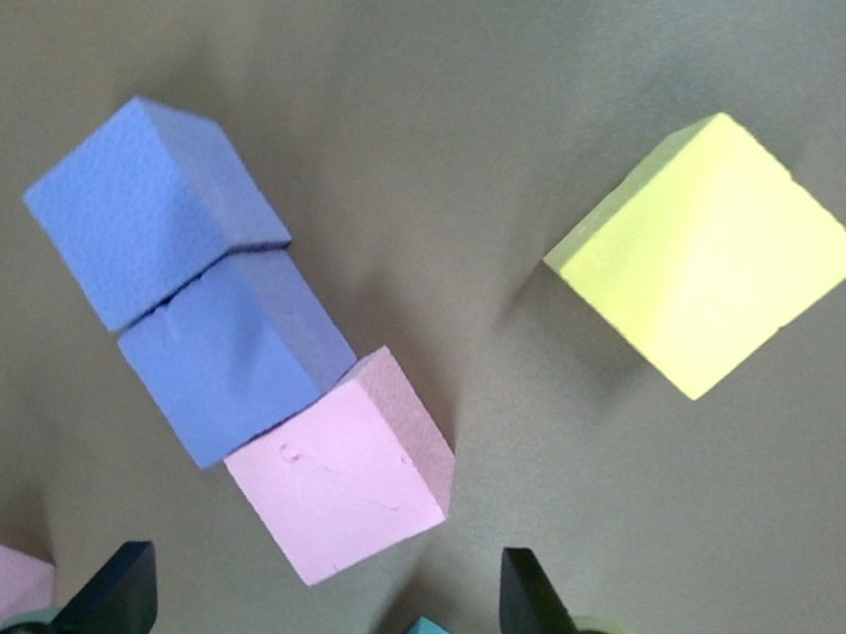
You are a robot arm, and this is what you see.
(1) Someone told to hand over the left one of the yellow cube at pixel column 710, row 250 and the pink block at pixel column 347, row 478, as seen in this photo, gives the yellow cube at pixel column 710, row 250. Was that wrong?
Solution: yes
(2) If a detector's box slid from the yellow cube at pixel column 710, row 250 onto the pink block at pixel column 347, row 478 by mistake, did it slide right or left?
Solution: left
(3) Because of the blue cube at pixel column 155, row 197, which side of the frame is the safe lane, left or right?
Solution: right
